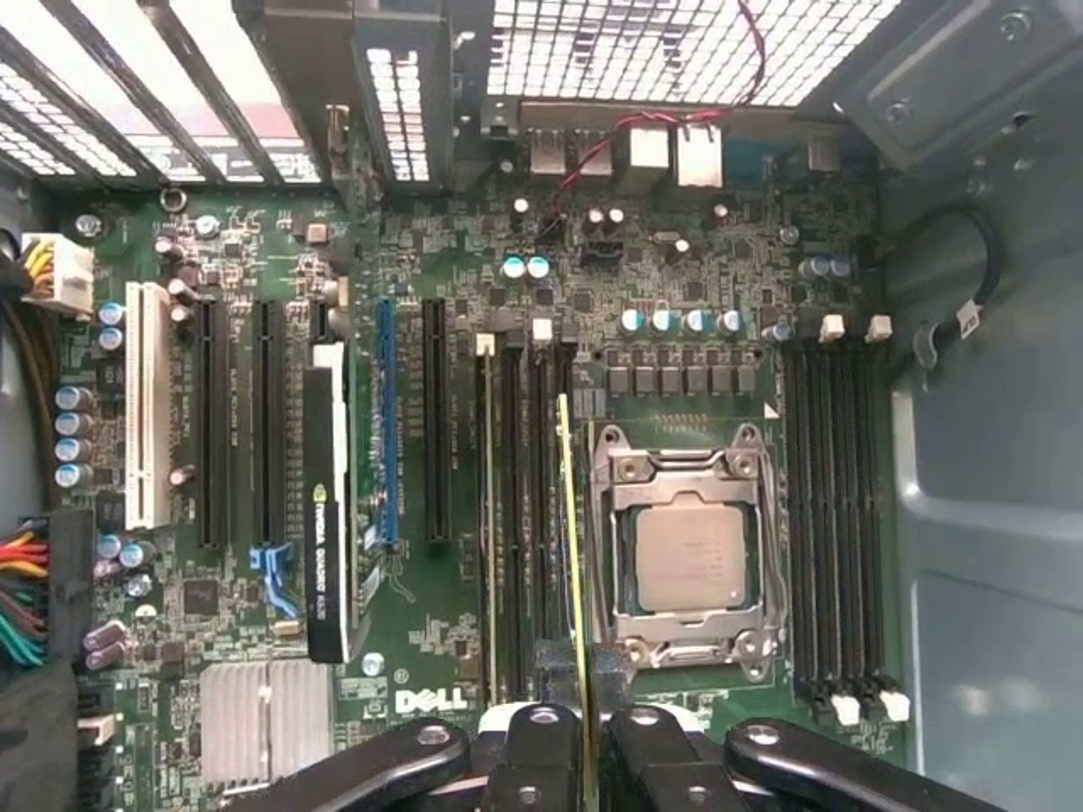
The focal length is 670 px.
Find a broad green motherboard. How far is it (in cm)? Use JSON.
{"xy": [393, 347], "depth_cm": 25.4}
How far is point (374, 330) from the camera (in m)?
0.219
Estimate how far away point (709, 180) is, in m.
0.243
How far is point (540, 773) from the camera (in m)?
0.096
